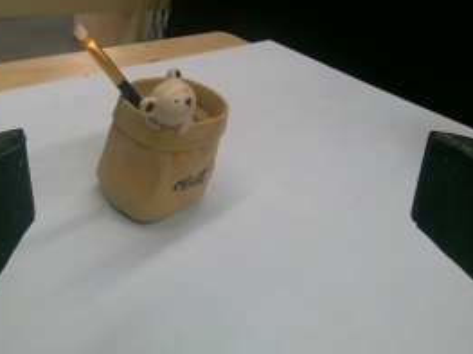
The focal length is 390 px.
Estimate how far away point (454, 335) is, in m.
0.24
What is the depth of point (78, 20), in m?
2.35
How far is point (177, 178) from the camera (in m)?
0.25
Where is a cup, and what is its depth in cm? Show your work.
Pixel: (160, 162)
Opposite edges: (108, 135), (212, 164)
Apparent span = √((212 - 108)² + (164 - 135)²) = 108 px
Actual span ≈ 7.3 cm
Depth = focal length · actual span / apparent span = 390 · 7.3 / 108 = 26.4 cm
